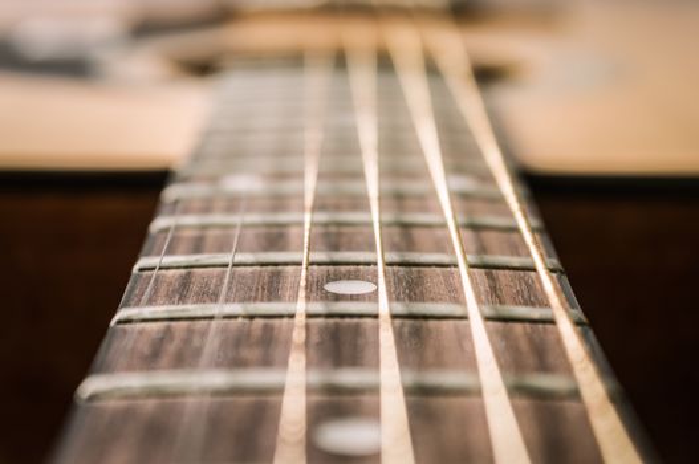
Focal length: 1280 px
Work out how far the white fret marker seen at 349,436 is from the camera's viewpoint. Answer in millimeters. About 114 millimeters
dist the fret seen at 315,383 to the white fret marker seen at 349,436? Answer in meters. About 0.009 meters
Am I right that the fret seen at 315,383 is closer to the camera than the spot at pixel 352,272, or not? Yes
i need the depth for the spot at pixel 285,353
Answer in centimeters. About 12.7 centimeters
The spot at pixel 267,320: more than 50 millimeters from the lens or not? Yes
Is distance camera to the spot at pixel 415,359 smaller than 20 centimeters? Yes
